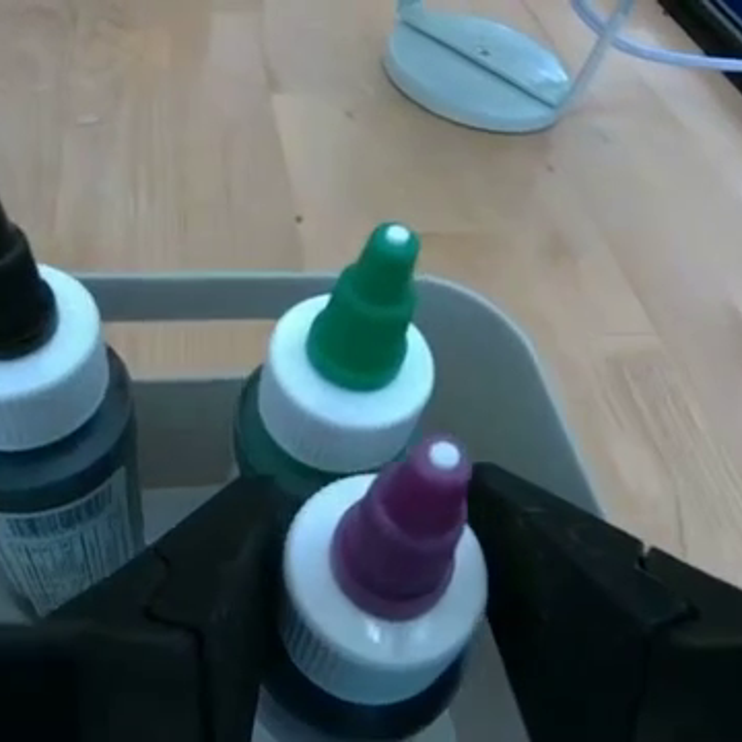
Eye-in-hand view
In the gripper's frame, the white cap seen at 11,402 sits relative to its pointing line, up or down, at 0.7 in up.
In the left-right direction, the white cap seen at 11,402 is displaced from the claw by 2.1 in to the left.
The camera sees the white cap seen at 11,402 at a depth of 3.7 in.
